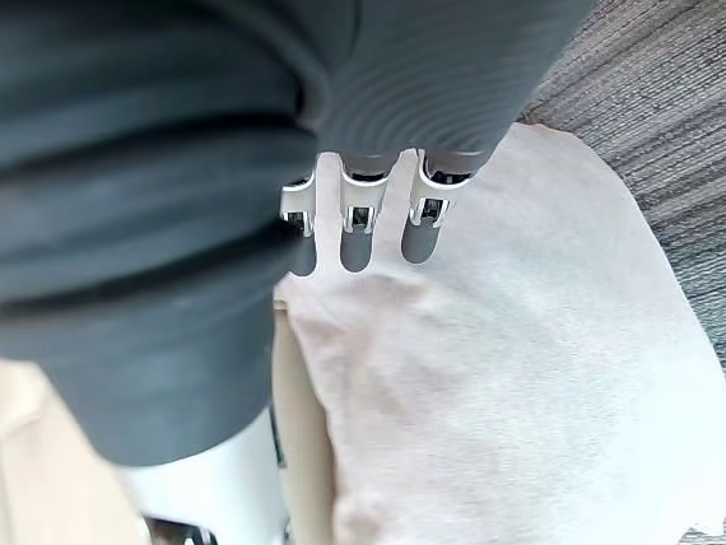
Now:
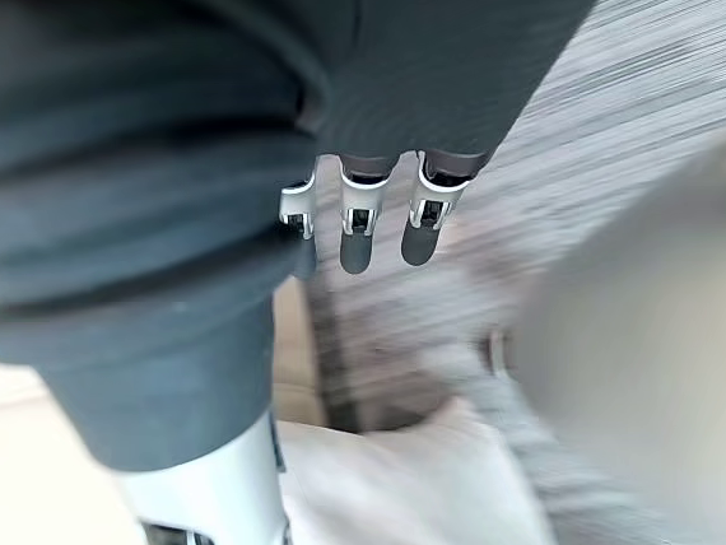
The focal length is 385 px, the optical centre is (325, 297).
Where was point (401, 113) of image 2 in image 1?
on the gripper
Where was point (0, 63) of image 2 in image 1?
on the gripper
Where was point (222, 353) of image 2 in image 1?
on the gripper
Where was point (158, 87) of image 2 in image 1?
on the gripper
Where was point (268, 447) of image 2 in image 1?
on the gripper
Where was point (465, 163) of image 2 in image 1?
on the gripper
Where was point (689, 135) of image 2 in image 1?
out of view
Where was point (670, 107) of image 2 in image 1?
out of view
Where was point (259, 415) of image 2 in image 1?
on the gripper
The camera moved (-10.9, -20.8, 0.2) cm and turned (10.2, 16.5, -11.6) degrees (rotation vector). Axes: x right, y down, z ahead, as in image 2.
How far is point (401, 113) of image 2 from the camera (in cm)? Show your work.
Same point in image 1: it moves with the camera, so can't triangulate
Estimated depth ~ 7.8 cm
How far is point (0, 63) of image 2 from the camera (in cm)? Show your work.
Same point in image 1: it moves with the camera, so can't triangulate
Estimated depth ~ 3.6 cm
